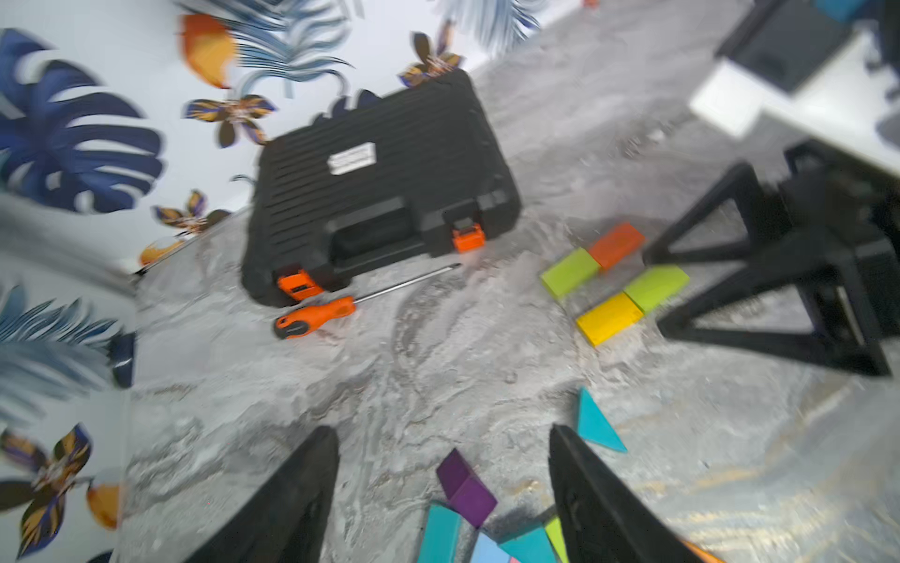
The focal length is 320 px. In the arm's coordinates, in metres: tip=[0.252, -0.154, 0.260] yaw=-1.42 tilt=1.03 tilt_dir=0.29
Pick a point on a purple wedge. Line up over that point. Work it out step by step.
Purple wedge: at (464, 487)
Going straight down, the gripper lands at: (501, 463)
Gap right in the image ~ -0.033 m
Gap up in the image ~ -0.018 m
Image right, in the arm's axes = (cos(yaw), sin(yaw)) = (cos(-1.42), sin(-1.42)) = (0.150, -0.989)
Image up, in the arm's axes = (-sin(yaw), cos(yaw)) = (0.989, 0.150)
Move = gap right * image right + gap up * image up = -0.033 * (0.150, -0.989) + (-0.018) * (0.989, 0.150) = (-0.023, 0.030) m
Goal = tip + move = (0.252, -0.154) + (-0.023, 0.030) = (0.229, -0.124) m
Distance to move = sqrt((-0.023)**2 + 0.030**2) = 0.038 m
Lined up to begin with (within 0.02 m)? 0.038 >= 0.02, so no
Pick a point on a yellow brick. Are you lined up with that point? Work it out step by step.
Yellow brick: at (609, 318)
Going straight down, the gripper lands at: (501, 463)
Gap right in the image ~ 0.126 m
Gap up in the image ~ 0.123 m
Image right, in the arm's axes = (cos(yaw), sin(yaw)) = (cos(-1.42), sin(-1.42)) = (0.150, -0.989)
Image up, in the arm's axes = (-sin(yaw), cos(yaw)) = (0.989, 0.150)
Move = gap right * image right + gap up * image up = 0.126 * (0.150, -0.989) + 0.123 * (0.989, 0.150) = (0.141, -0.106) m
Goal = tip + move = (0.252, -0.154) + (0.141, -0.106) = (0.393, -0.260) m
Distance to move = sqrt(0.141**2 + (-0.106)**2) = 0.176 m
Lined up (within 0.02 m)? 0.176 >= 0.02, so no
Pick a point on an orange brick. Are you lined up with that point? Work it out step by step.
Orange brick: at (615, 246)
Going straight down, the gripper lands at: (501, 463)
Gap right in the image ~ 0.154 m
Gap up in the image ~ 0.205 m
Image right, in the arm's axes = (cos(yaw), sin(yaw)) = (cos(-1.42), sin(-1.42)) = (0.150, -0.989)
Image up, in the arm's axes = (-sin(yaw), cos(yaw)) = (0.989, 0.150)
Move = gap right * image right + gap up * image up = 0.154 * (0.150, -0.989) + 0.205 * (0.989, 0.150) = (0.226, -0.122) m
Goal = tip + move = (0.252, -0.154) + (0.226, -0.122) = (0.478, -0.276) m
Distance to move = sqrt(0.226**2 + (-0.122)**2) = 0.257 m
Lined up (within 0.02 m)? 0.257 >= 0.02, so no
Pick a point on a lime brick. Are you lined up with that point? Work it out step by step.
Lime brick: at (570, 271)
Going straight down, the gripper lands at: (501, 463)
Gap right in the image ~ 0.098 m
Gap up in the image ~ 0.180 m
Image right, in the arm's axes = (cos(yaw), sin(yaw)) = (cos(-1.42), sin(-1.42)) = (0.150, -0.989)
Image up, in the arm's axes = (-sin(yaw), cos(yaw)) = (0.989, 0.150)
Move = gap right * image right + gap up * image up = 0.098 * (0.150, -0.989) + 0.180 * (0.989, 0.150) = (0.193, -0.070) m
Goal = tip + move = (0.252, -0.154) + (0.193, -0.070) = (0.445, -0.224) m
Distance to move = sqrt(0.193**2 + (-0.070)**2) = 0.205 m
Lined up (within 0.02 m)? 0.205 >= 0.02, so no
